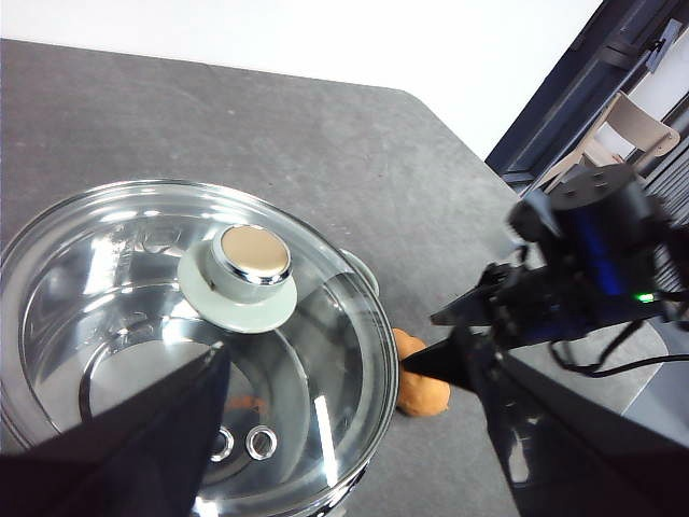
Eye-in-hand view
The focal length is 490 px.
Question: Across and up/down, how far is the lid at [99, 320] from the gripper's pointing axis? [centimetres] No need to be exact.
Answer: It's 17 cm to the left and 9 cm down in the gripper's frame.

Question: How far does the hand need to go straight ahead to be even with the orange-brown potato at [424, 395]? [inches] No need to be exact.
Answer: Close to 11 in.

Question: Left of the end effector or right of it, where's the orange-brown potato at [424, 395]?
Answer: Should be right.

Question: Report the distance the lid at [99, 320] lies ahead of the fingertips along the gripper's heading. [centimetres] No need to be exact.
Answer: 19 cm more.

